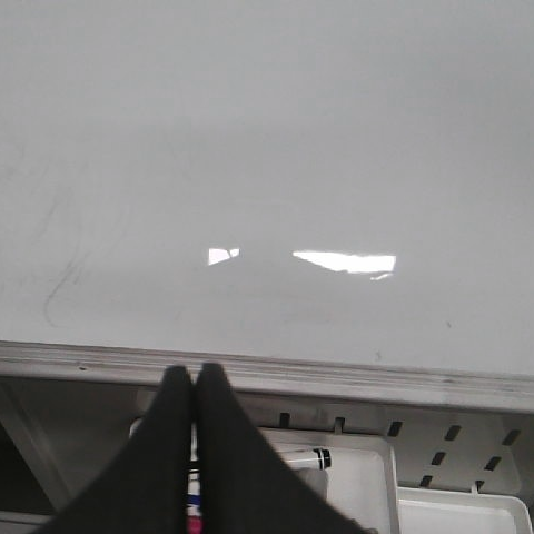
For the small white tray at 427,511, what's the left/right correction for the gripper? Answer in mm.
193 millimeters right
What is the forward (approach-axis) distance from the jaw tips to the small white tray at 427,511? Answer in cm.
24.6 centimeters
